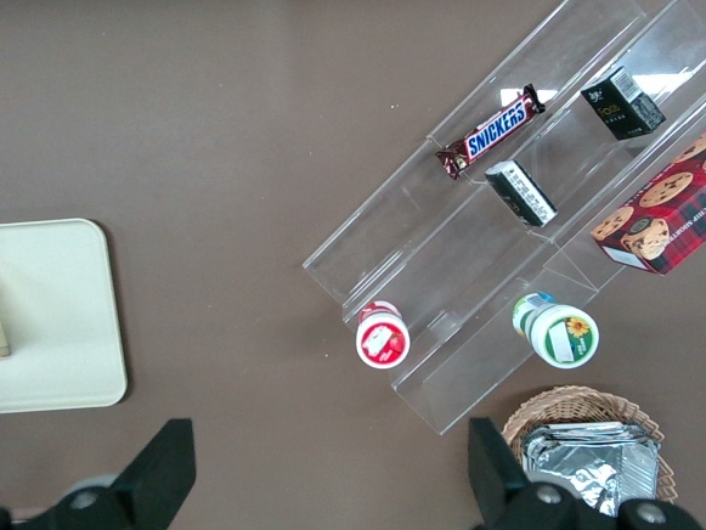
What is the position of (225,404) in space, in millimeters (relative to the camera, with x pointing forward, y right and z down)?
(663, -173, 189)

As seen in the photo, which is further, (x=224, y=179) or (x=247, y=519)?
(x=247, y=519)

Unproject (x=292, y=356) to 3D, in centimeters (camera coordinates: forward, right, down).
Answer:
(65.0, -8.1, 12.3)

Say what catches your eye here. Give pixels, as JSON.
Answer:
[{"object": "tray", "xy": [54, 321]}]

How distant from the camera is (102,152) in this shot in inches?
24.43

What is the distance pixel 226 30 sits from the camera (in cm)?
59.3

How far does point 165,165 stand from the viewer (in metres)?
0.620

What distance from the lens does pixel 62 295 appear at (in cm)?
64.9

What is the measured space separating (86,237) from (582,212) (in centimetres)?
59.2

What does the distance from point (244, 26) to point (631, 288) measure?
1.935ft

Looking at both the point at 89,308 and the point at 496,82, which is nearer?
the point at 496,82

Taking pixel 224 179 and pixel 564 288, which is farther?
pixel 224 179

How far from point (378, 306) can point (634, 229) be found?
230 millimetres

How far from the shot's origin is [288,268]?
635 mm

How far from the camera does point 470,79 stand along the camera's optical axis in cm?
58.7

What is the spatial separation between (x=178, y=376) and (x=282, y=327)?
0.519 feet

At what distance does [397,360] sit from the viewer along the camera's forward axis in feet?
1.420

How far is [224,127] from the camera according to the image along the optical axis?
0.608 meters
